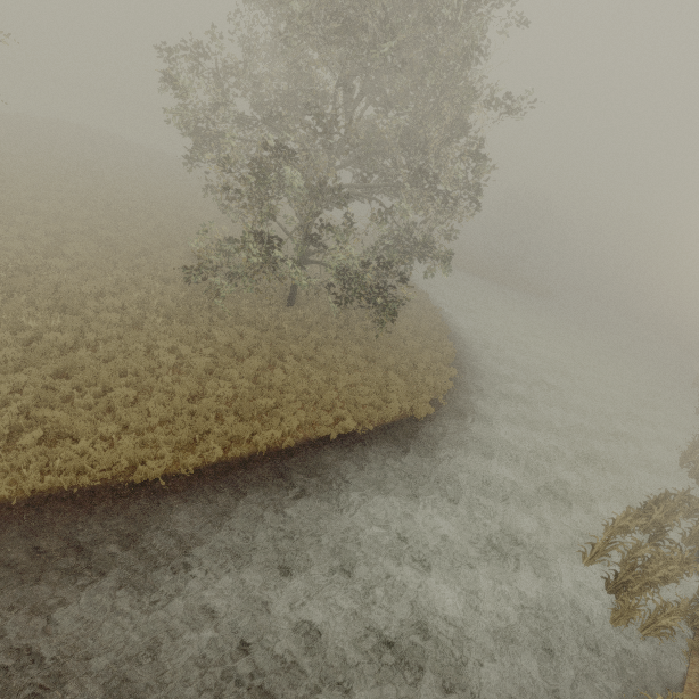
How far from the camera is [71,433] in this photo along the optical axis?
9640mm

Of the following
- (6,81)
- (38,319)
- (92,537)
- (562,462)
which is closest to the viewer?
(92,537)

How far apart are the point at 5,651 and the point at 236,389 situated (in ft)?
26.5

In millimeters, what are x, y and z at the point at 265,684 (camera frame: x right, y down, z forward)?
(-1609, 6452, 7001)

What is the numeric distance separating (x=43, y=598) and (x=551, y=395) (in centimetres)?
2551

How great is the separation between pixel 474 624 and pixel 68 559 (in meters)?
9.60

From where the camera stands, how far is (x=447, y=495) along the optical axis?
12.9 metres

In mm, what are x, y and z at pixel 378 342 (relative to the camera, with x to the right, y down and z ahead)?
(1637, -408, 20503)

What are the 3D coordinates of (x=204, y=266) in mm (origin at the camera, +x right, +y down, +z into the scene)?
(-5993, -3403, 15117)

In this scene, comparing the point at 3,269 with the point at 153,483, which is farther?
the point at 3,269

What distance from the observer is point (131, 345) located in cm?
1301

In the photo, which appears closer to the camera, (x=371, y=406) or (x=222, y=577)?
(x=222, y=577)

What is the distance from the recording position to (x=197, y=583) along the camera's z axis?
8022 millimetres

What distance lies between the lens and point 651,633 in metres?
10.4

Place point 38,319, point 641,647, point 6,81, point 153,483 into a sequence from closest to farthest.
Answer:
1. point 153,483
2. point 641,647
3. point 38,319
4. point 6,81

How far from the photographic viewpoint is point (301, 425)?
13.1 m

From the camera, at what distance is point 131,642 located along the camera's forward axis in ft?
22.5

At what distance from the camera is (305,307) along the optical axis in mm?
20877

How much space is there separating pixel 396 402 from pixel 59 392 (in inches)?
455

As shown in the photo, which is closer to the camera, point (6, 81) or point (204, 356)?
point (204, 356)

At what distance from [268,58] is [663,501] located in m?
27.4
